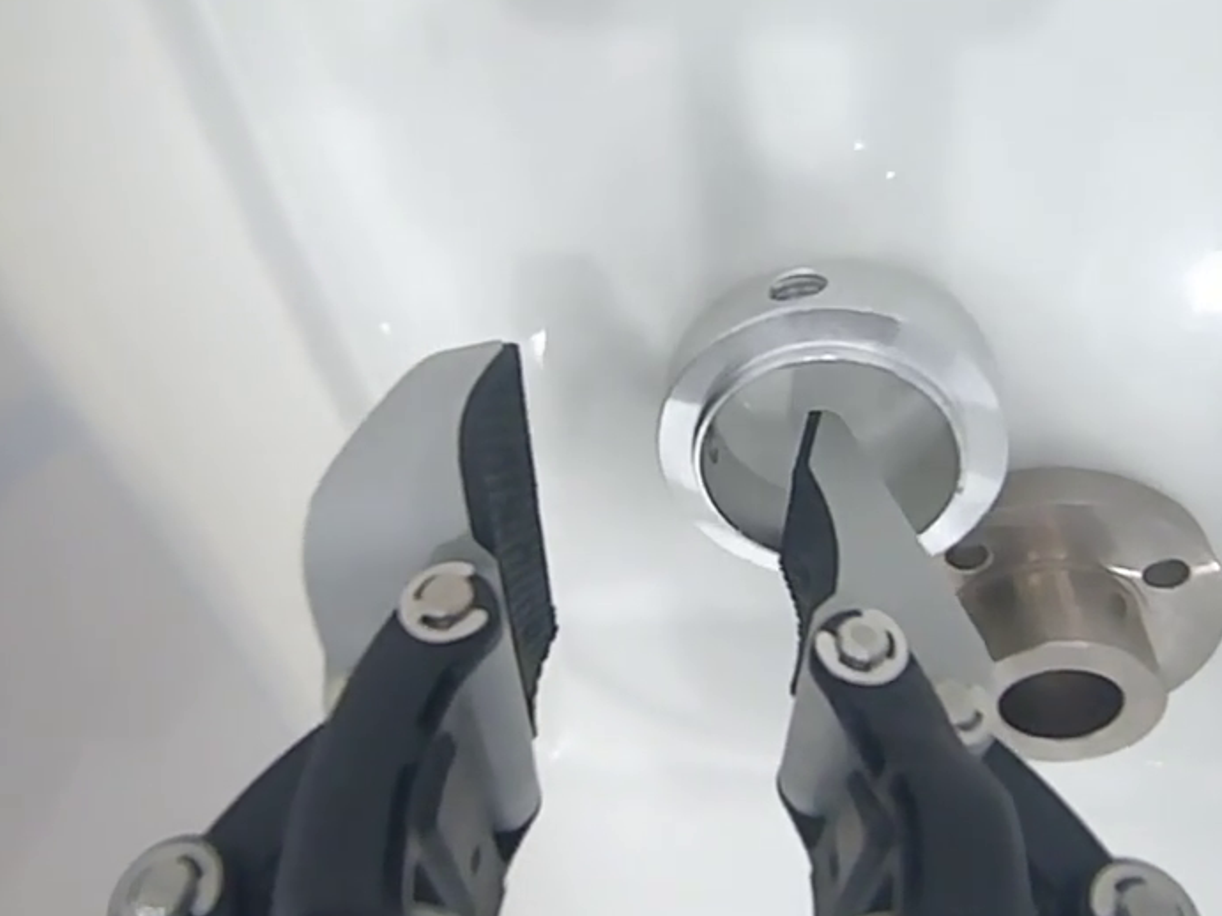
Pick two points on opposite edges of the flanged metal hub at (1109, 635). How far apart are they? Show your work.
Physical span ≈ 4.3 cm
Opposite edges: (1047, 467), (1146, 734)
Apparent span = √((1146 − 1047)² + (734 − 467)²) = 285 px
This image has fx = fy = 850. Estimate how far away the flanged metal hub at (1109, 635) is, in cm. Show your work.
Depth = focal length × physical span ÷ apparent span = 850 × 4.3 ÷ 285 = 12.8 cm
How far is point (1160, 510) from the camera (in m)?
0.13
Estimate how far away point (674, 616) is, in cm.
16.6
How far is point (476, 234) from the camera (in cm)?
12.4
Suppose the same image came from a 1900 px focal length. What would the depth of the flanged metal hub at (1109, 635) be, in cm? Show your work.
Depth = focal length × physical span ÷ apparent span = 1900 × 4.3 ÷ 285 = 28.7 cm
